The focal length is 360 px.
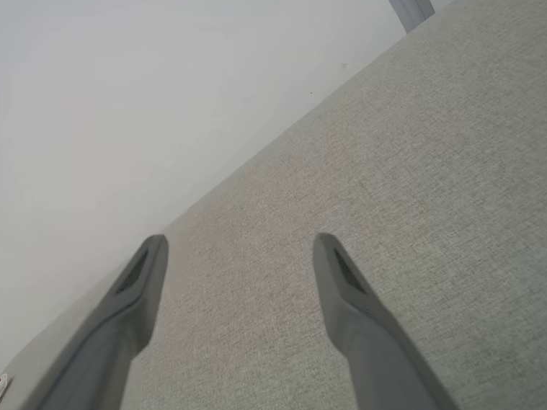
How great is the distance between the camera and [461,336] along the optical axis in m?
0.184

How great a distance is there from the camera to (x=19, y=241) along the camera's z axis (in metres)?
0.648

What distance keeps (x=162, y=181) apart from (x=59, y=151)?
18.2 centimetres

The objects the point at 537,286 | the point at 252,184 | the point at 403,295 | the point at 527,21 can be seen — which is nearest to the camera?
the point at 537,286

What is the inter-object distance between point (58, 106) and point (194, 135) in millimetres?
224

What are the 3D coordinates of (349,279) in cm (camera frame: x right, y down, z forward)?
(2.0, 2.0, 10.1)

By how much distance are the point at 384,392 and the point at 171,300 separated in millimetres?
304

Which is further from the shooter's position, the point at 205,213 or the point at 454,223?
the point at 205,213

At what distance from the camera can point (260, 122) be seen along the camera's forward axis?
1.970 ft

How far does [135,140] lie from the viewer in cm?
58.0

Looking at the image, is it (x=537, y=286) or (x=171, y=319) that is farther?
(x=171, y=319)

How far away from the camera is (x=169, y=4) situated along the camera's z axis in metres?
0.480

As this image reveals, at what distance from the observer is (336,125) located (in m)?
0.361

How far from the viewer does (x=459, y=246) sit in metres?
0.208

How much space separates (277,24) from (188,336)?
17.63 inches

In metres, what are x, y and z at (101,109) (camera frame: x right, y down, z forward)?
(-0.279, -0.155, 0.542)

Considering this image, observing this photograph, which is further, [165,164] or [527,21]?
[165,164]

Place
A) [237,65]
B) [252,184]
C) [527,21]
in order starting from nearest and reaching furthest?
[527,21] < [252,184] < [237,65]

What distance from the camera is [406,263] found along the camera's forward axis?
22.2 cm

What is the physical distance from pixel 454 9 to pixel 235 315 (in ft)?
1.245

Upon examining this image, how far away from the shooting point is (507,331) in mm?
175

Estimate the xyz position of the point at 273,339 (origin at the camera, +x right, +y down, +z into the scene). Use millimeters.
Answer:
(-1, 91, 247)

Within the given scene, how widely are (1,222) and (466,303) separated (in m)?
0.747
